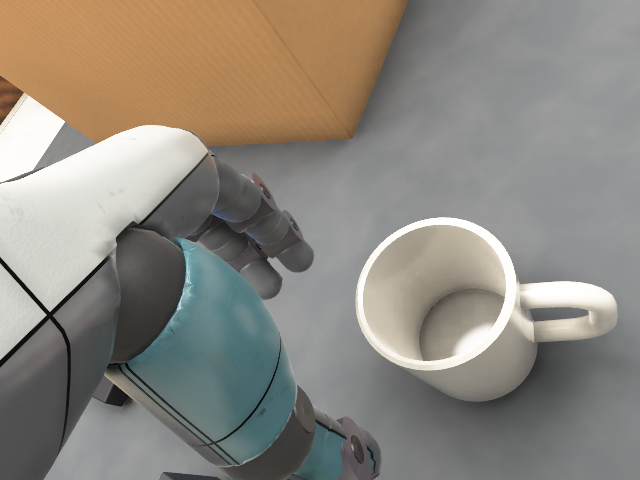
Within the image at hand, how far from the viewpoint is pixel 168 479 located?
0.271m

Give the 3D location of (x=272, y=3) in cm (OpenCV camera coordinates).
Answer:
(-3.5, -17.2, 31.9)

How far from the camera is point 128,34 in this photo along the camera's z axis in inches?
15.49

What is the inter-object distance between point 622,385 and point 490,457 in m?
0.077

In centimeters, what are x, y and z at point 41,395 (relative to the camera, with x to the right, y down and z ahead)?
(-4.3, 2.4, 6.8)

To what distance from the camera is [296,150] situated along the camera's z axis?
452 millimetres

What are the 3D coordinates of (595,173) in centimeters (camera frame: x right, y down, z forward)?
(17.7, -4.3, 28.2)

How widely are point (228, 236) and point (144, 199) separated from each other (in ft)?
0.412

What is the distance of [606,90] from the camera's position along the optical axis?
0.306 metres

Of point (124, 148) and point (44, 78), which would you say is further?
point (44, 78)

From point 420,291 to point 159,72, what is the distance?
0.337 meters

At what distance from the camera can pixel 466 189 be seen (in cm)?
32.6

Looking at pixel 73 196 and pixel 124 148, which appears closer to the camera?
pixel 73 196

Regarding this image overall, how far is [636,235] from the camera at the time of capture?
25.3cm

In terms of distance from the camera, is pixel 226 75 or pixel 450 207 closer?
pixel 450 207

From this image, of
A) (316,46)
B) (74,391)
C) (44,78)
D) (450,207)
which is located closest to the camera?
(74,391)

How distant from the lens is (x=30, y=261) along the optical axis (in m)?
0.073

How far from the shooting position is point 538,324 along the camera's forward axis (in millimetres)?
231

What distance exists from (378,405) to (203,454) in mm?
193

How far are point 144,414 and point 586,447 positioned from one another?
1.105 feet

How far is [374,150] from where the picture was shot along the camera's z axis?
0.394 metres

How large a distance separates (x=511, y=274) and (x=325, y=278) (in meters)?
0.185

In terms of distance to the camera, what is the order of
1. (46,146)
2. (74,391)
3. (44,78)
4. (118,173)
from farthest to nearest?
(46,146) → (44,78) → (118,173) → (74,391)
